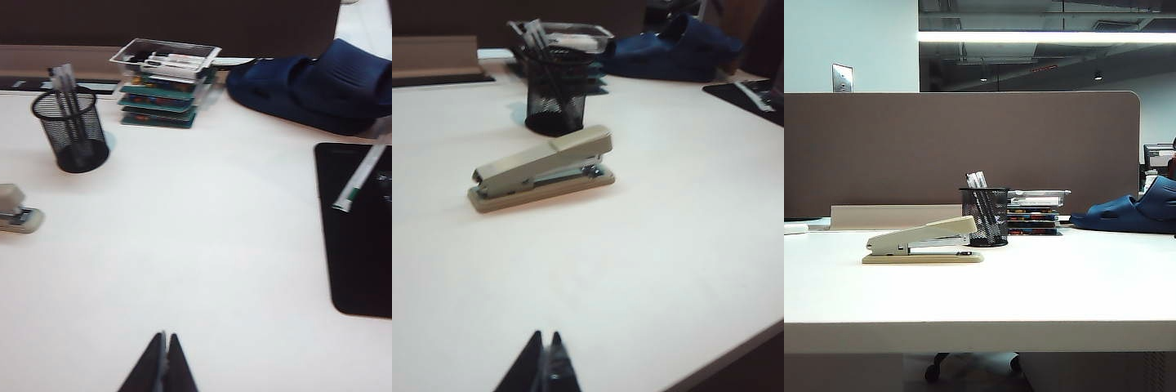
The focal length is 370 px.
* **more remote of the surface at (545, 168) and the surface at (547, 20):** surface at (547, 20)
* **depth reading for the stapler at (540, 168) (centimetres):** 35.9
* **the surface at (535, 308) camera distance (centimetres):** 26.3
